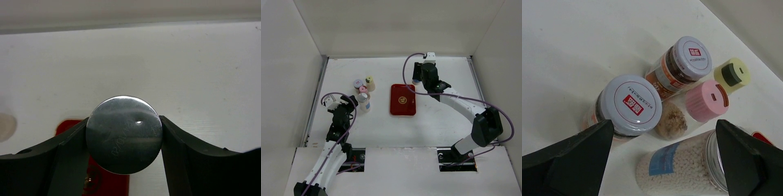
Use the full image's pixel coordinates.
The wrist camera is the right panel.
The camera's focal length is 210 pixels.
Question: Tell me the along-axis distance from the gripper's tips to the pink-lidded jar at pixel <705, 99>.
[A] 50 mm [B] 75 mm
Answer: [B]

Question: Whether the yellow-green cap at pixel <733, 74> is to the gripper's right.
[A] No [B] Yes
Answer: [B]

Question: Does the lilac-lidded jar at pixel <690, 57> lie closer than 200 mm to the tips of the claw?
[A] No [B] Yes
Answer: [B]

